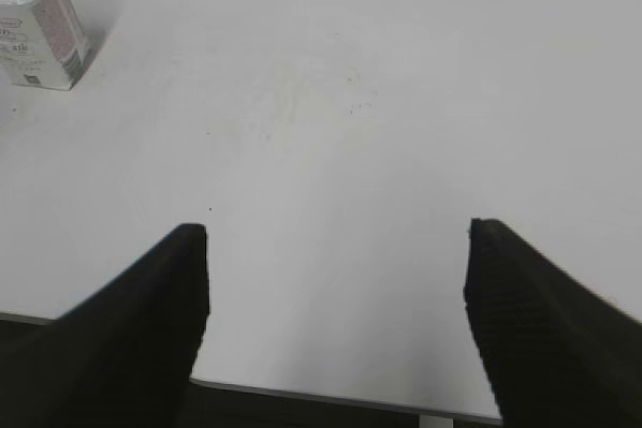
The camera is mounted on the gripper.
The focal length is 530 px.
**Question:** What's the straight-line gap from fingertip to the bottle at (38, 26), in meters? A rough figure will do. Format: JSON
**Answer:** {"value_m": 0.35}

